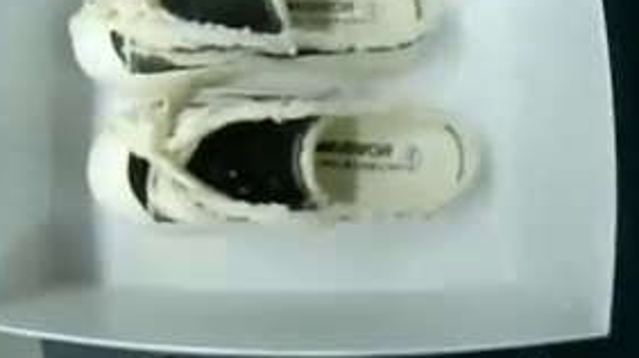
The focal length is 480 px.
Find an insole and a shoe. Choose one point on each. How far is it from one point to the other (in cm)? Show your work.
Insole: pixel (384, 164), depth ~ 31.2 cm
Shoe: pixel (211, 159), depth ~ 28.6 cm
Difference across the image ~ 10.7 cm
Depth difference = 31.2 - 28.6 = 2.6 cm
Distance = sqrt(difference across the image**2 + depth difference**2) = sqrt(10.7**2 + 2.6**2) = 11.0 cm
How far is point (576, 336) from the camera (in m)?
0.210
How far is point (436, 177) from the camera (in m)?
0.307
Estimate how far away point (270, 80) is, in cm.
31.2
